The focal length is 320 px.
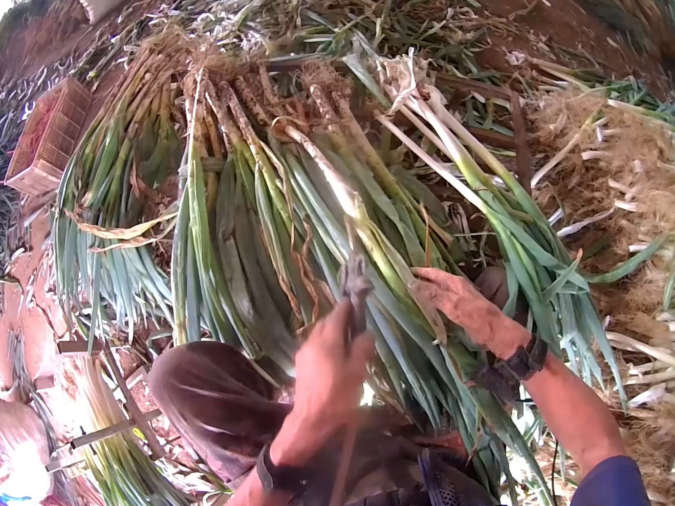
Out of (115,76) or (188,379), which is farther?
(115,76)

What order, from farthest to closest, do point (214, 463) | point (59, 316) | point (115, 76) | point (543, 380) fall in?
point (115, 76)
point (59, 316)
point (214, 463)
point (543, 380)

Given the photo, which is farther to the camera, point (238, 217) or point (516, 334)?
point (238, 217)

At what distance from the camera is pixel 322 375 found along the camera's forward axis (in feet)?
0.994

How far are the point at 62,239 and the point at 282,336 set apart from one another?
0.738 meters

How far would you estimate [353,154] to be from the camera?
62.1 cm

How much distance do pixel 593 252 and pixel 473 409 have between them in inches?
28.67

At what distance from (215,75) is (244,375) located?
69.4 centimetres

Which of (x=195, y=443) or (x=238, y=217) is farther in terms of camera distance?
(x=238, y=217)

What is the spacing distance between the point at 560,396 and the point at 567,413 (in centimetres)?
2.6

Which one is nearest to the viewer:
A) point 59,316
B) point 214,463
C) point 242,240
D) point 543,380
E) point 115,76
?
point 543,380

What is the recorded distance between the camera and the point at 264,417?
1.398 ft

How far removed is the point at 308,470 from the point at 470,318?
26.3cm

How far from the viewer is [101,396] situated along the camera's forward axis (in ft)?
2.185

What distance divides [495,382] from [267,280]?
0.419 metres

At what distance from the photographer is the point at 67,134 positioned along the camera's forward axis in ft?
3.582

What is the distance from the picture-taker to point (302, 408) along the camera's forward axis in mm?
308

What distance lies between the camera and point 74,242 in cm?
67.1

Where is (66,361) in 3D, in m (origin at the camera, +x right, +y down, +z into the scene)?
(-0.873, 0.326, 0.678)

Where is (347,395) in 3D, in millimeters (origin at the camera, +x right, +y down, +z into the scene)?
(11, 145, 299)

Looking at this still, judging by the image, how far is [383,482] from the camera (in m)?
0.377

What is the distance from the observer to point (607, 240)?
708 millimetres

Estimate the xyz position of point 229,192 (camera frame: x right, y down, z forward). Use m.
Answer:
(-0.220, -0.126, 0.609)
